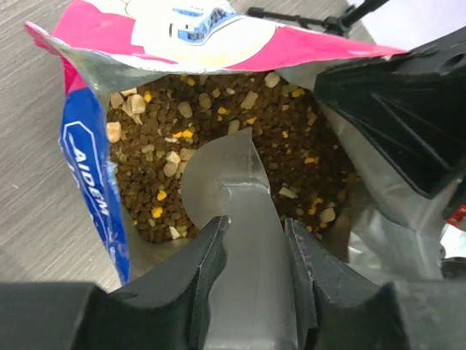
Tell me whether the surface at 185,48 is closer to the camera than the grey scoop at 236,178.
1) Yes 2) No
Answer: 1
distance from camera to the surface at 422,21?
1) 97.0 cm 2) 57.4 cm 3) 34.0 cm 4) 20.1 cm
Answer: 2
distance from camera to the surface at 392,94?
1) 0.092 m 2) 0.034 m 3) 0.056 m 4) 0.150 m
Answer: 4
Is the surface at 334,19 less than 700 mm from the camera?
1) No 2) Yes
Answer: 2
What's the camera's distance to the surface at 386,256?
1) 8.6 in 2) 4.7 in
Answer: 1
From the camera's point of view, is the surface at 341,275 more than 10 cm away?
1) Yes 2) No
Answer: 2
